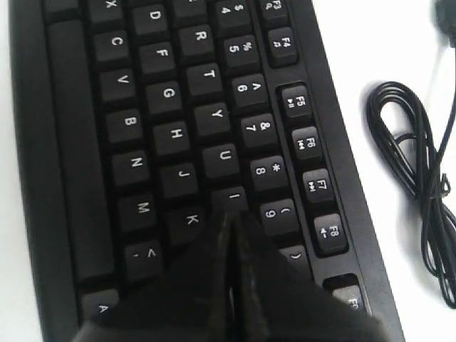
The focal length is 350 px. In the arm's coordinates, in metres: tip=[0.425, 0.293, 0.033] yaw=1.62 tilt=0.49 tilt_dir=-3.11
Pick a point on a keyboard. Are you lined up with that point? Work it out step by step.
Keyboard: at (167, 113)
Where the gripper would land: (229, 246)
Gap right in the picture: about -0.028 m
Gap up in the picture: about 0.055 m
Picture right, in the arm's axes = (cos(yaw), sin(yaw)) = (cos(1.62), sin(1.62)) = (-0.049, 0.999)
Picture up, in the arm's axes = (-sin(yaw), cos(yaw)) = (-0.999, -0.049)
Move = gap right * picture right + gap up * picture up = -0.028 * (-0.049, 0.999) + 0.055 * (-0.999, -0.049) = (-0.054, -0.031) m
Goal = tip + move = (0.425, 0.293) + (-0.054, -0.031) = (0.371, 0.262) m
Length of the move = sqrt((-0.054)^2 + (-0.031)^2) = 0.062 m
Lined up (within 0.02 m)? 0.062 >= 0.02, so no
